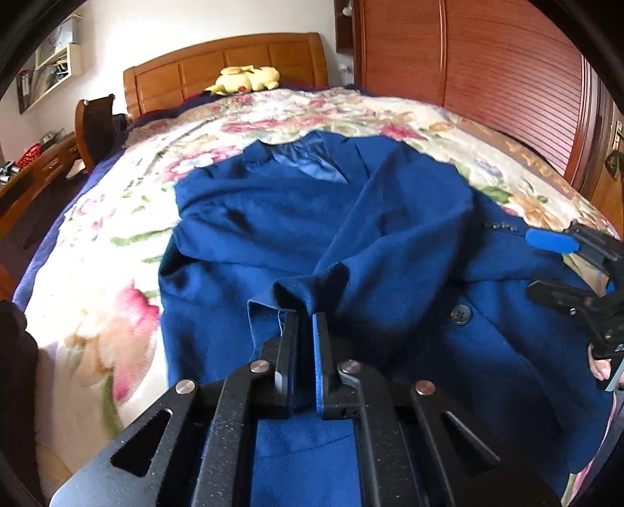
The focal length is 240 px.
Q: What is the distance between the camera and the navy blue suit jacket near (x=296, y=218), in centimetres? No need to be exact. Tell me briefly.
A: The camera is 25 cm from the navy blue suit jacket near (x=296, y=218).
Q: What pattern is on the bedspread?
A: The bedspread has a floral pattern.
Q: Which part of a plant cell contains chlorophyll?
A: The chloroplast
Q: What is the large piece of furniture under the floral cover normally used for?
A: Sleeping on
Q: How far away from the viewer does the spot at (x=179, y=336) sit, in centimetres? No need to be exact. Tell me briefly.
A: Roughly 16 cm.
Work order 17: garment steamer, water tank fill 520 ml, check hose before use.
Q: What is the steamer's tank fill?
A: The tank fill is 520 ml.
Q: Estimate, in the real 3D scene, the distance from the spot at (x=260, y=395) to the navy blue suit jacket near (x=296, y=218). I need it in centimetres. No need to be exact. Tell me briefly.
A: Somewhere around 20 cm.
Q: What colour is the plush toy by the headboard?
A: The plush toy is yellow.
